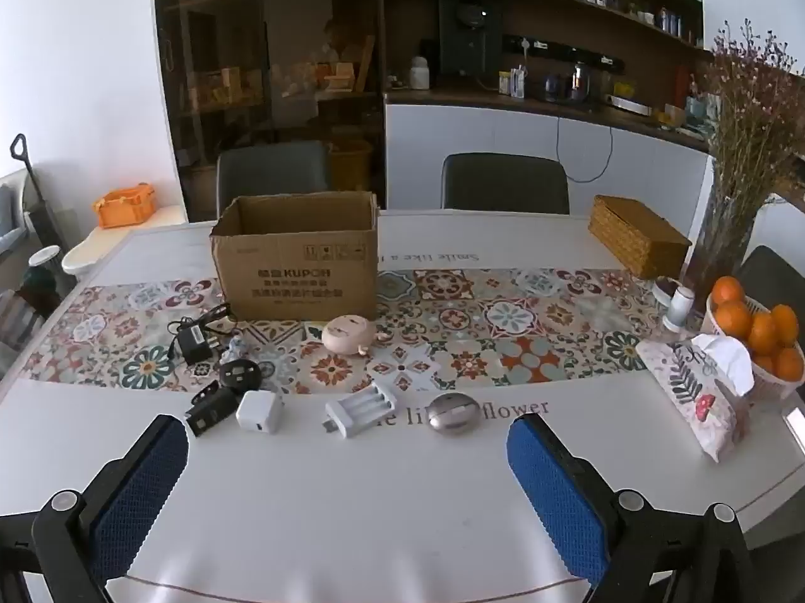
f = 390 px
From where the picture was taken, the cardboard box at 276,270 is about 21.2 inches away.
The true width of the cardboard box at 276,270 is 9.1 inches.
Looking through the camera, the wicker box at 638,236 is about 25.2 inches away.
